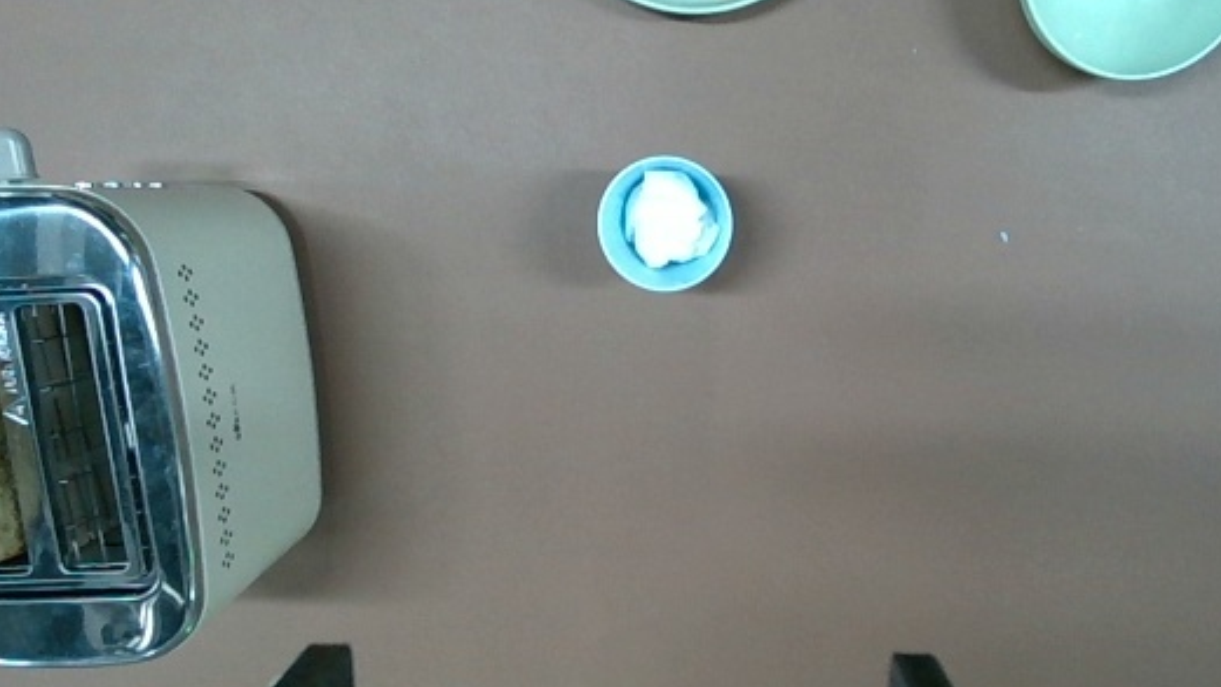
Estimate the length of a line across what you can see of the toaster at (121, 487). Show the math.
Actual size ≈ 25.7 cm
Endpoints: (121, 181), (121, 662)
Size in pixels = 662 - 181 = 481 px
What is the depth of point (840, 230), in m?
0.599
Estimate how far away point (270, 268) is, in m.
0.560
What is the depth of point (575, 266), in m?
0.608
